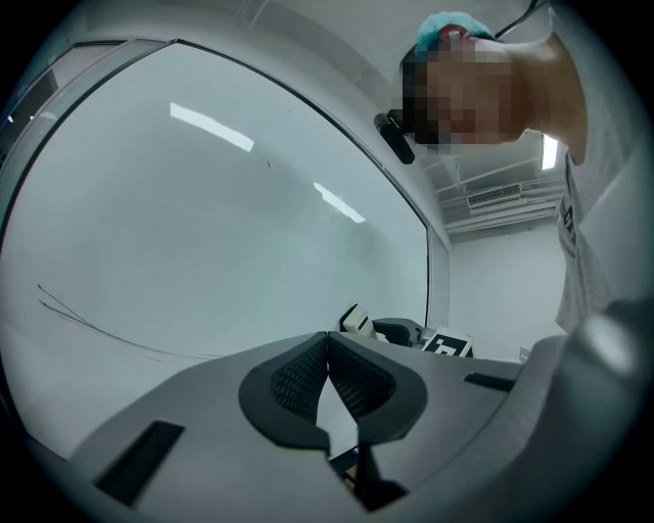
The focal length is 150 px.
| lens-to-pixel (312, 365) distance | 85 millimeters. |
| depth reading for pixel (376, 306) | 363 millimeters. |
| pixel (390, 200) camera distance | 467 millimeters. |
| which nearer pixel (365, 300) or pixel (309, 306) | Pixel (309, 306). |
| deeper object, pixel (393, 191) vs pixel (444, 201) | Pixel (444, 201). |
